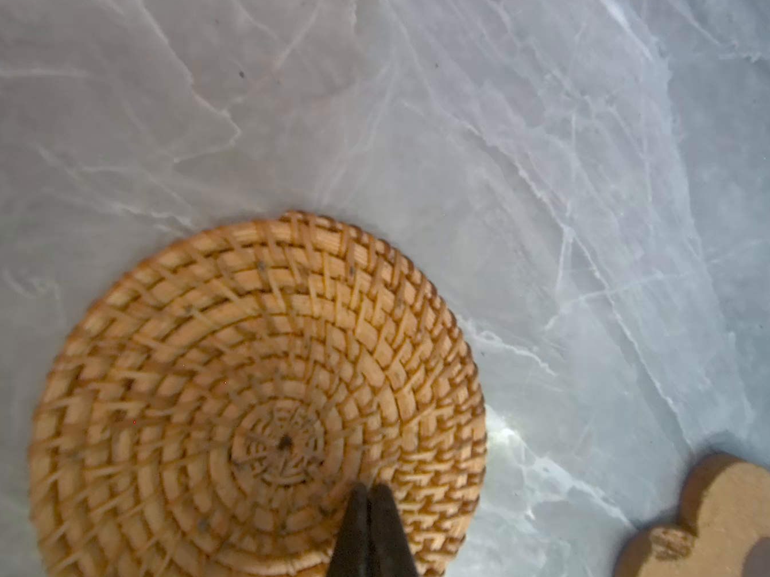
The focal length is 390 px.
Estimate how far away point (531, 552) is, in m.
0.117
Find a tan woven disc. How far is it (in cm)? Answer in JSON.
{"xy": [264, 374], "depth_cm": 9.2}
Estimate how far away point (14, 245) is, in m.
0.084
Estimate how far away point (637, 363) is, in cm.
12.5
